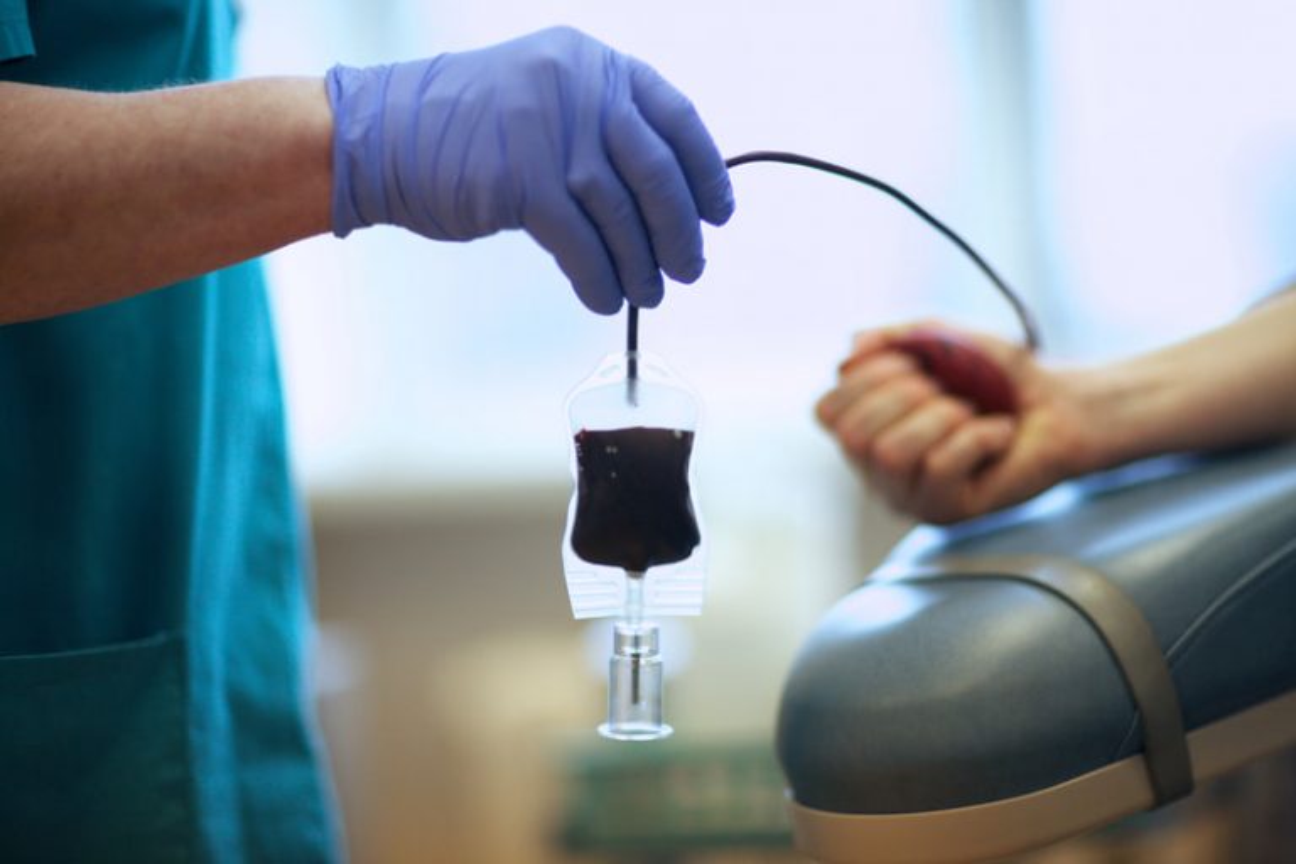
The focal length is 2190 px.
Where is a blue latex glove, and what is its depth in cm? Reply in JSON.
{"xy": [534, 159], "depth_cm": 86.3}
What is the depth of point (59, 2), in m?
0.956
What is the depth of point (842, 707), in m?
0.867
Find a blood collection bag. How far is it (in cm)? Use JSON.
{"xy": [633, 523], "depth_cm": 87.6}
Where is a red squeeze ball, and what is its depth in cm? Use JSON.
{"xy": [961, 370], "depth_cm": 110.2}
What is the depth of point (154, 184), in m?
0.841
